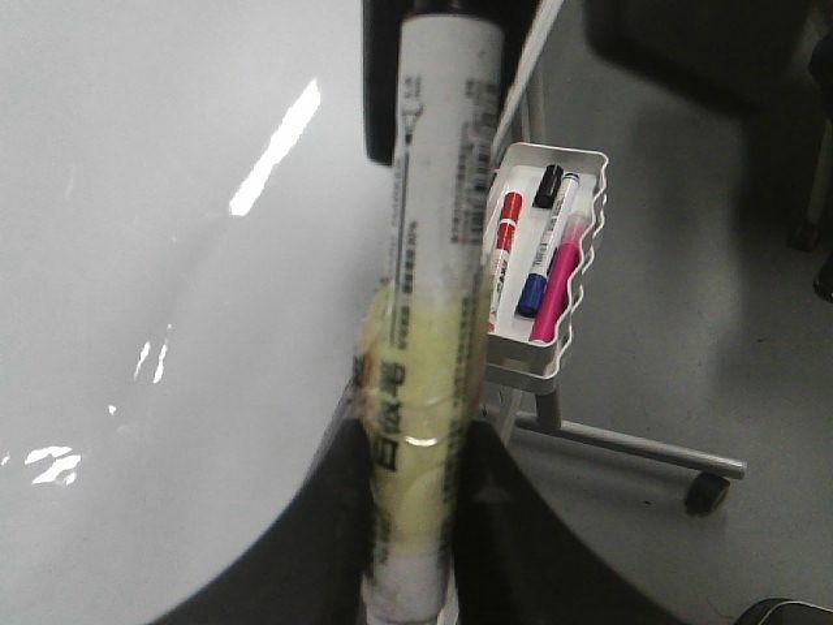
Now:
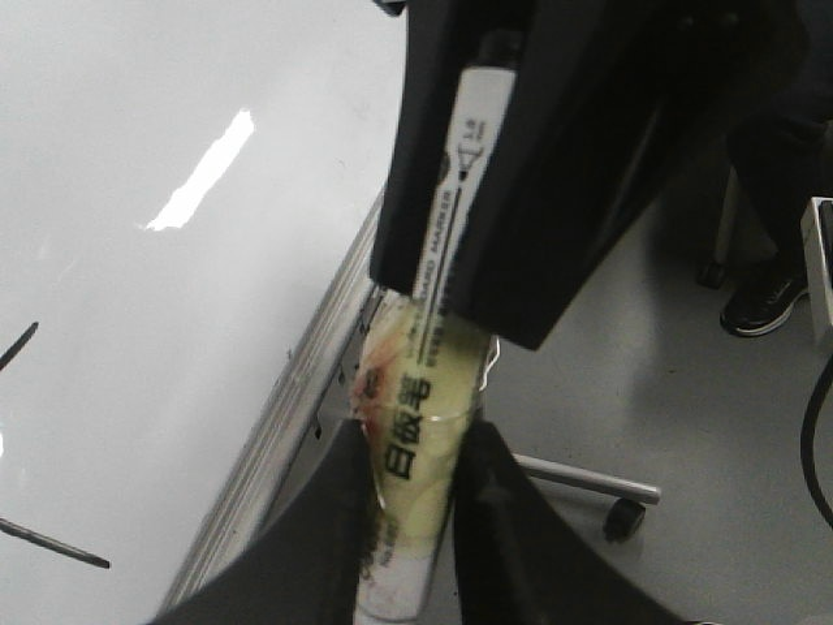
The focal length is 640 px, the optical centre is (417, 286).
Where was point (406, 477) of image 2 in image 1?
moved
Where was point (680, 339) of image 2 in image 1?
[769, 306]
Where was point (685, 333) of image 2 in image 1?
[774, 300]
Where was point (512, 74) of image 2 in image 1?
moved
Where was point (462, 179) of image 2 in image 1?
moved
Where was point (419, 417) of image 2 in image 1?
moved
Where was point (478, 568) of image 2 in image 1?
on the gripper
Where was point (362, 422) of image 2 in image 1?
on the gripper
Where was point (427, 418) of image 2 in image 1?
moved
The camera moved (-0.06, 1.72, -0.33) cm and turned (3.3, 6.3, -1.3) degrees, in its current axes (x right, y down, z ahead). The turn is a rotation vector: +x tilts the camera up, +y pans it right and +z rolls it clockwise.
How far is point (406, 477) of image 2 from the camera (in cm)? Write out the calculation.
Match in image 1: it moved, so can't triangulate
Estimated depth ≈ 10.7 cm
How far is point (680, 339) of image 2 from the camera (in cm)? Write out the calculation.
Match in image 1: (769, 306)
Lens distortion: small
Without the rotation = (769, 306) rotated by (-3.3, -6.3, 1.3) degrees = (682, 348)
Shift in y = 348 − 339 = 9 px, too small to triangulate
Estimated depth ≈ 119.7 cm
